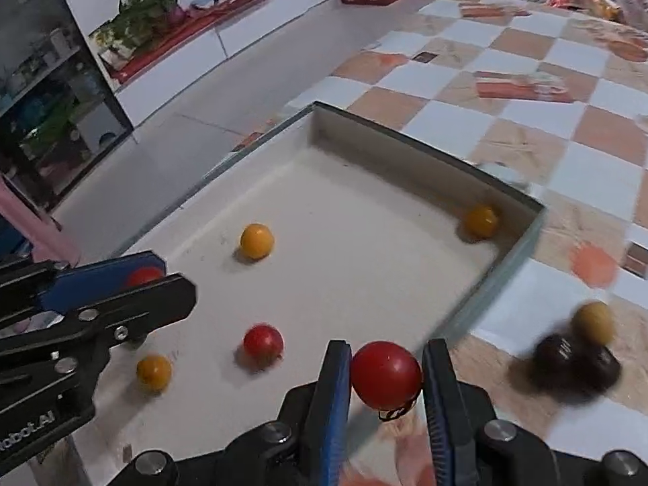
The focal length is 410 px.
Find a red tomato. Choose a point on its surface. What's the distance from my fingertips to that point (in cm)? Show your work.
Where the fingertips would meet: pixel (387, 364), depth ≈ 12.9 cm
Red tomato: pixel (385, 372), depth ≈ 11.3 cm
Ahead = object depth − fingertip depth = 11.3 − 12.9 = -1.6 cm
Right of the fingertips ≈ -0.1 cm
Down from the fingertips ≈ -0.2 cm
Straight-line distance = √(ahead² + right² + down²) = √((-1.6)² + (-0.1)² + (-0.2)²) = 1.6 cm
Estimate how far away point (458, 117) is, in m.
0.340
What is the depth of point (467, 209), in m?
0.269
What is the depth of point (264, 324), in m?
0.215
